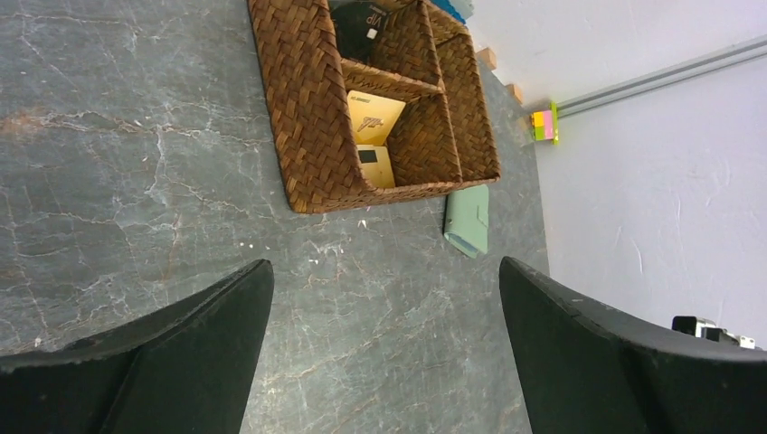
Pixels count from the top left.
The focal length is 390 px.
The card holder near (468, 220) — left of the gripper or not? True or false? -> false
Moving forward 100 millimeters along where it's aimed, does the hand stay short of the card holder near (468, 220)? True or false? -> true
